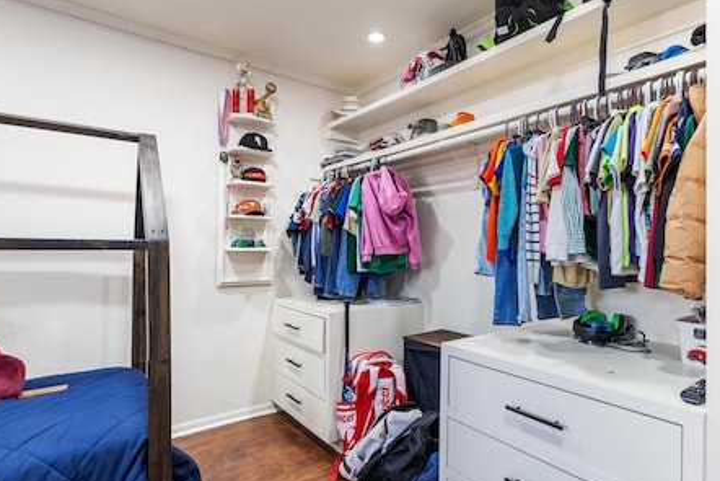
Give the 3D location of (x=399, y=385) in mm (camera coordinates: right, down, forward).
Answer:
(213, 722, 2023)

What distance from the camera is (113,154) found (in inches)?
88.9

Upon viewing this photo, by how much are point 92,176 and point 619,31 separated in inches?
99.5

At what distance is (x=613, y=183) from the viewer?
1124 millimetres

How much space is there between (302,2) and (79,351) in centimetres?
204

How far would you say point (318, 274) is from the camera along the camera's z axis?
2.50 metres

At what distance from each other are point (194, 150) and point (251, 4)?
35.2 inches

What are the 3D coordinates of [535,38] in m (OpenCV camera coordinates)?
(0.70, -0.80, 1.55)

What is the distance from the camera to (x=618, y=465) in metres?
0.96

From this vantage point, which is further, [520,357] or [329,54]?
[329,54]

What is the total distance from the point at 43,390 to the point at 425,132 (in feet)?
6.30

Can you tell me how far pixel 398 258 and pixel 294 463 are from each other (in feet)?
3.82

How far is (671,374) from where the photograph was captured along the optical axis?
106 centimetres

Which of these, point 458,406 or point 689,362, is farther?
point 458,406

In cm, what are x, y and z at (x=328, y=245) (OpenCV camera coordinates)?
(-17, 3, 242)

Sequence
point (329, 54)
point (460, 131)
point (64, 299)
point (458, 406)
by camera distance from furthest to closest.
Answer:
point (329, 54) > point (64, 299) > point (460, 131) > point (458, 406)

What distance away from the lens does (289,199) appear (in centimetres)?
281

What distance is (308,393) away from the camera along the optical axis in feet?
7.42

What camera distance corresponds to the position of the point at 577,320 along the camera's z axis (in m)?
1.46

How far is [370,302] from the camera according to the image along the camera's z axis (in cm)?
241

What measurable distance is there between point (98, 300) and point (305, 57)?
5.92 feet

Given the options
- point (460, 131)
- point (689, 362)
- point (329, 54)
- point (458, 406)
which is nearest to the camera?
point (689, 362)

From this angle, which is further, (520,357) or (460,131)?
(460,131)
